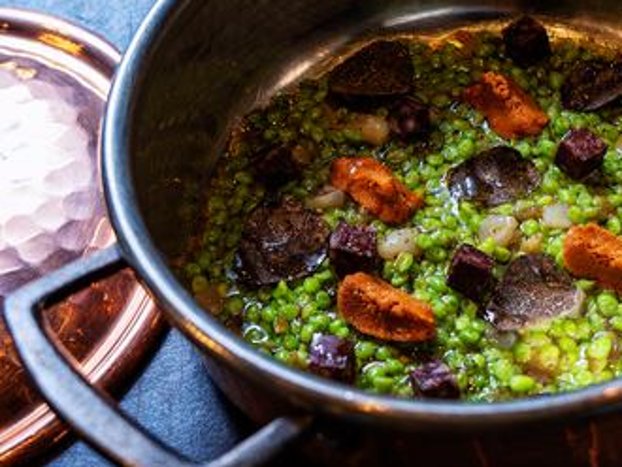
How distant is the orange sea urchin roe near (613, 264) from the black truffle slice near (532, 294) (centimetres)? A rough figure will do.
3 cm

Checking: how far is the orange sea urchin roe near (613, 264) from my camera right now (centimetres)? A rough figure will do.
57 cm

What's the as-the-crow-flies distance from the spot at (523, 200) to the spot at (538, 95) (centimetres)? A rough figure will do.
5 cm

